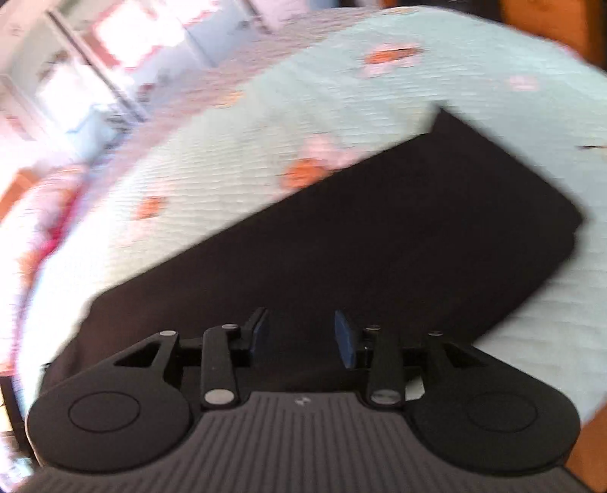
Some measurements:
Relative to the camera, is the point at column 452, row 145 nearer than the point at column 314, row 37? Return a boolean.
true
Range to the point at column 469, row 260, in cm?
roughly 17.5 cm
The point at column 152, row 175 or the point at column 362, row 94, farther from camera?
the point at column 152, row 175
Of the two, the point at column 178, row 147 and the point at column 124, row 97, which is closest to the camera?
the point at column 178, row 147
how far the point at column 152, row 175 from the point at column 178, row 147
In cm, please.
roughly 9.7 cm
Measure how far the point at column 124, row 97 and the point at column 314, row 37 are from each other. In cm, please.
roughly 197.4 cm
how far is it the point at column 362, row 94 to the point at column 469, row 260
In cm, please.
roughly 30.2 cm
